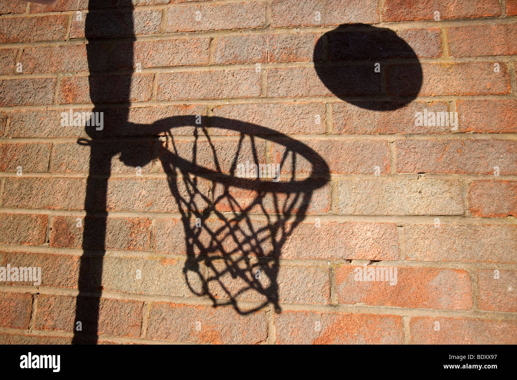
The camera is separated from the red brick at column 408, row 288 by 52.4 cm.
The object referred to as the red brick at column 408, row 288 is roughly 21.3 cm long.
